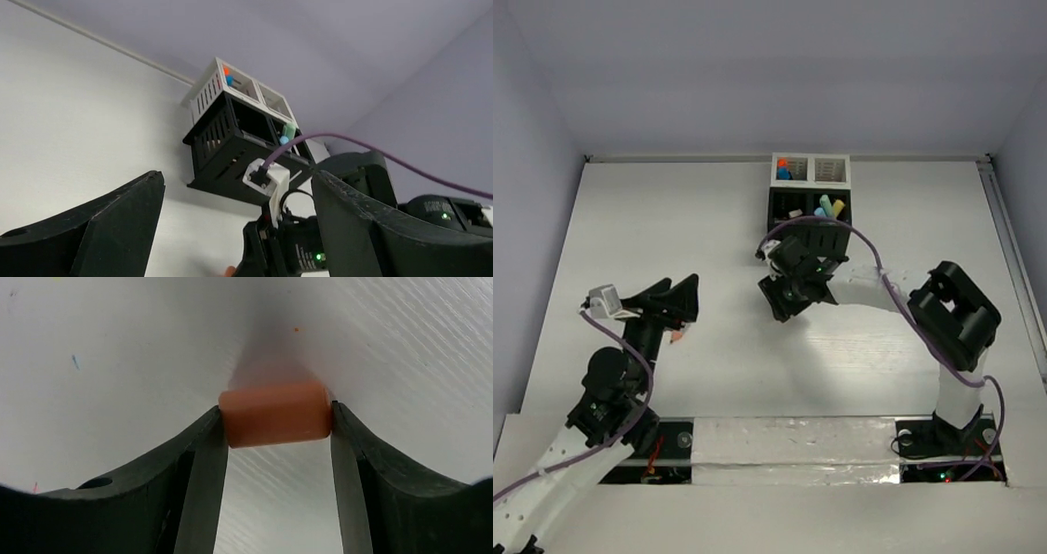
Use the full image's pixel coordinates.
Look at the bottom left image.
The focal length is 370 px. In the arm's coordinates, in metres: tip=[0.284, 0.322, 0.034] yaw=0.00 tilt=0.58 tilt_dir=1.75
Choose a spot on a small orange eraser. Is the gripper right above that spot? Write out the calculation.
Small orange eraser: at (275, 412)
Spot straight below the gripper: (280, 410)
Offset right in the picture: about -0.001 m
Offset up in the picture: about 0.003 m
Picture right, in the arm's axes = (cos(yaw), sin(yaw)) = (cos(0.00), sin(0.00)) = (1.000, 0.000)
Picture up, in the arm's axes = (-sin(yaw), cos(yaw)) = (0.000, 1.000)
Move = offset right * picture right + offset up * picture up = -0.001 * (1.000, 0.000) + 0.003 * (0.000, 1.000) = (-0.001, 0.003) m
Goal = tip + move = (0.284, 0.322) + (-0.001, 0.003) = (0.283, 0.325) m
Distance to move = sqrt((-0.001)^2 + 0.003^2) = 0.003 m
Lined up (within 0.02 m)? 0.003 < 0.02, so yes
